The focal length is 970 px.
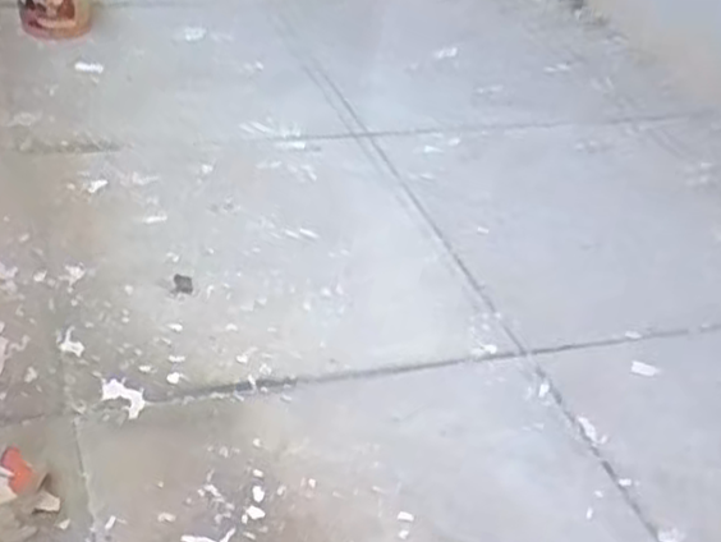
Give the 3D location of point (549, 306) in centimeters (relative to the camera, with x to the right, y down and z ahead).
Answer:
(18.4, 3.5, 96.3)

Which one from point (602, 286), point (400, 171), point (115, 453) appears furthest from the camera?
point (400, 171)

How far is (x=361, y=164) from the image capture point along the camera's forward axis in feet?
3.85

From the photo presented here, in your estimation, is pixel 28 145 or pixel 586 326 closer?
pixel 586 326

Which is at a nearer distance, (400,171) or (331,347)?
(331,347)

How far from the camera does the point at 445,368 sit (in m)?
0.85

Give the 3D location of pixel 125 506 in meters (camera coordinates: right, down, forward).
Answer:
(-0.167, 0.168, 0.673)

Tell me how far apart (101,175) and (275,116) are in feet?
0.90

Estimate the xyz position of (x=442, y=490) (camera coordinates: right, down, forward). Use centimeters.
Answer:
(6.2, 16.4, 72.4)

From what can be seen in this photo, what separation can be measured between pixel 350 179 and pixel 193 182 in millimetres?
185

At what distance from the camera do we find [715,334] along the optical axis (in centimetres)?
96.9

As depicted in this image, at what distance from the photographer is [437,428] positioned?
0.79m

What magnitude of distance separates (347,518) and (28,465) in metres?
0.23

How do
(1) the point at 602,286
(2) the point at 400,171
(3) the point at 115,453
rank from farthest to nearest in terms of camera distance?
(2) the point at 400,171 → (1) the point at 602,286 → (3) the point at 115,453

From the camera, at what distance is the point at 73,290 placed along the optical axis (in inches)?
33.96

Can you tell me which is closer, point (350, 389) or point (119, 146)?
point (350, 389)

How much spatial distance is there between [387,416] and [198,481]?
169 mm

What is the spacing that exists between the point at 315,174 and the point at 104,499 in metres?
0.53

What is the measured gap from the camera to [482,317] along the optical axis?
0.93 metres

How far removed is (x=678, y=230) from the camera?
1100 millimetres

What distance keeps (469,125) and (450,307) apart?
16.11 inches

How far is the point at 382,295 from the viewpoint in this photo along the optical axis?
91.7 cm

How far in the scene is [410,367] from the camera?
85.1cm
